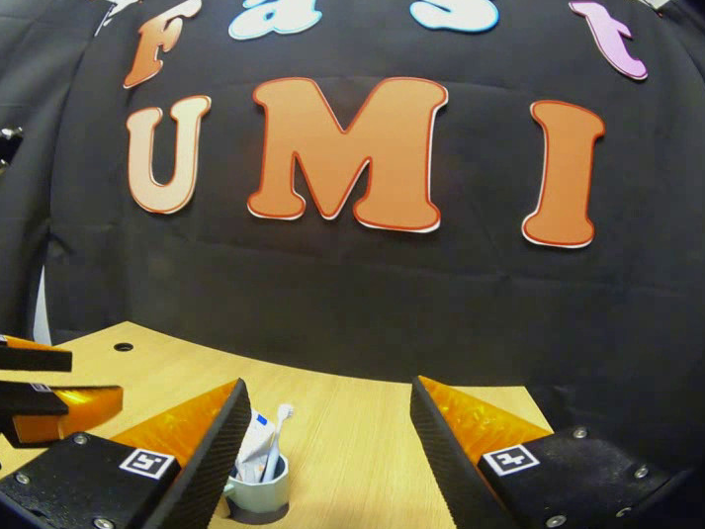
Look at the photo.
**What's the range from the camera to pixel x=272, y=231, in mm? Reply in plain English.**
In this image, the depth of pixel x=272, y=231 is roughly 615 mm.

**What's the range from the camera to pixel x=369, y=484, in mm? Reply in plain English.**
In this image, the depth of pixel x=369, y=484 is roughly 354 mm.

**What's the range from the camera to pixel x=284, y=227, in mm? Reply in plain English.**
In this image, the depth of pixel x=284, y=227 is roughly 606 mm.

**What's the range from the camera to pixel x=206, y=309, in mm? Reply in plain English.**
In this image, the depth of pixel x=206, y=309 is roughly 704 mm.

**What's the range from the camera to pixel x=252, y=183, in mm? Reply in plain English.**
In this image, the depth of pixel x=252, y=183 is roughly 591 mm.

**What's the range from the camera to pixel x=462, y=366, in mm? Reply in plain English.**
In this image, the depth of pixel x=462, y=366 is roughly 632 mm.

